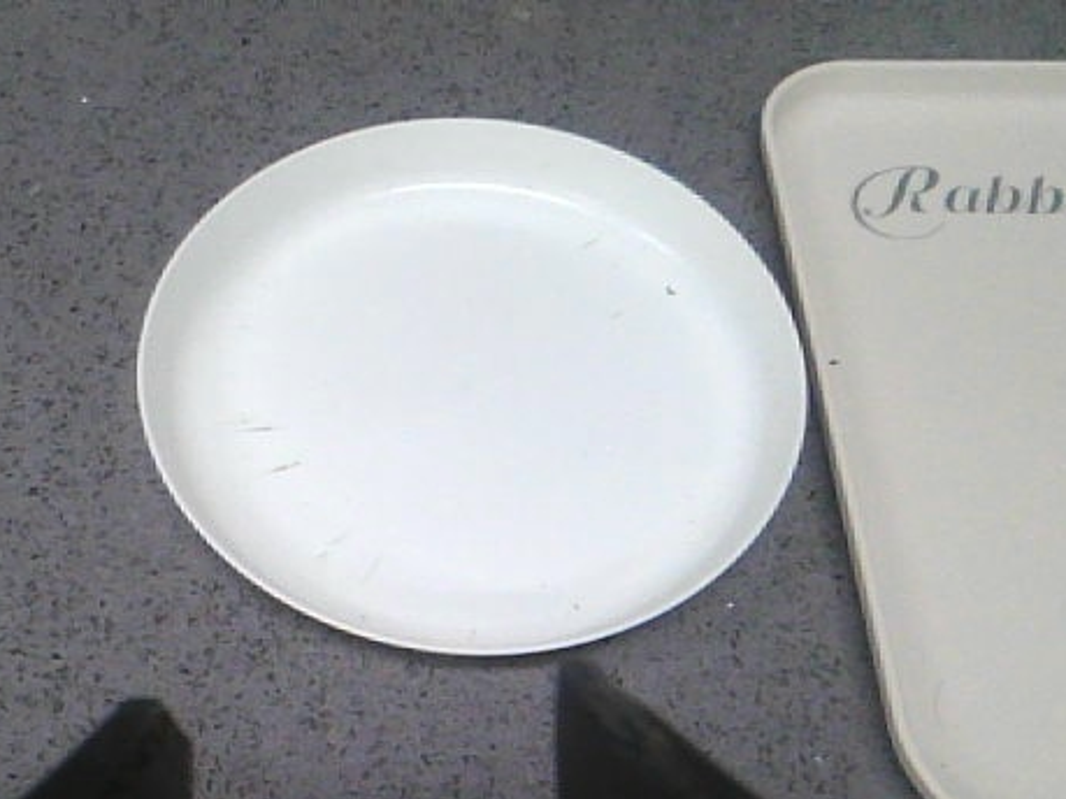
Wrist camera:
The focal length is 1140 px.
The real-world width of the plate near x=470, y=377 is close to 0.18 m.
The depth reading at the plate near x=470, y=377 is 0.34 m.
